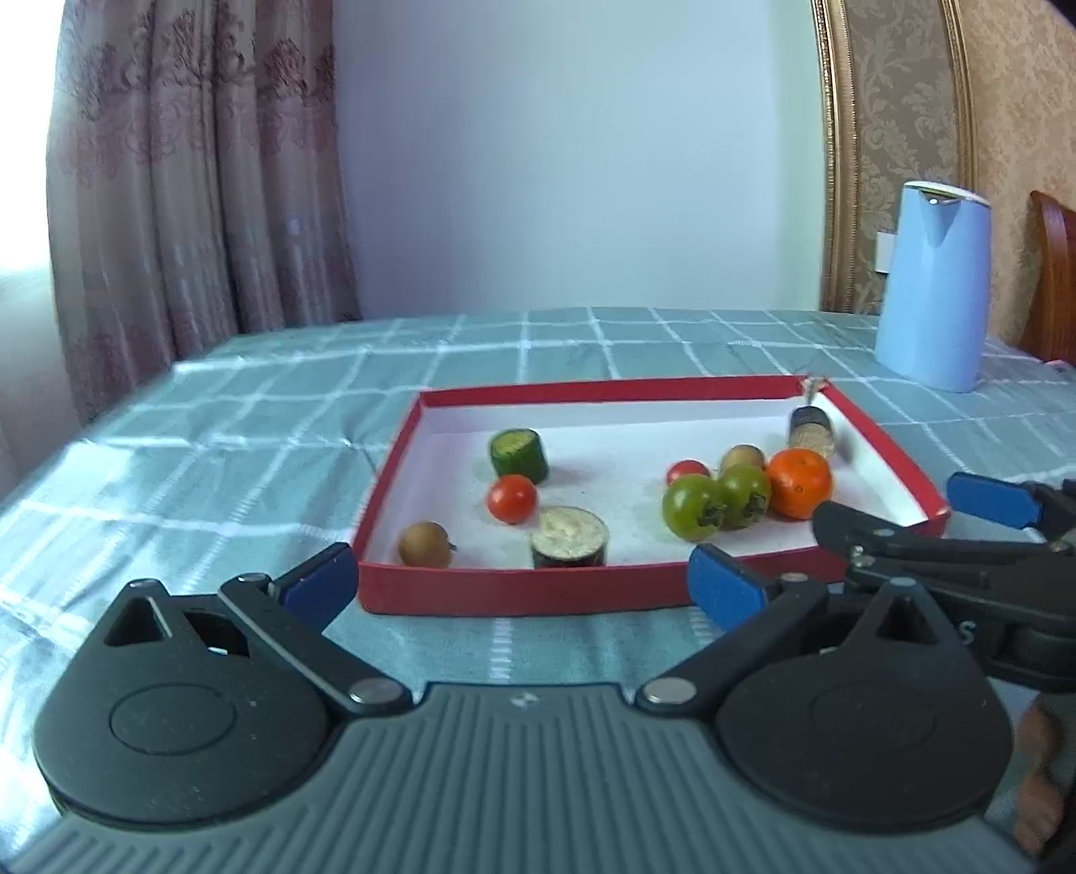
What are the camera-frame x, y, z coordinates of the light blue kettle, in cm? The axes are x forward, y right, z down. 41.3, 45.4, -11.2
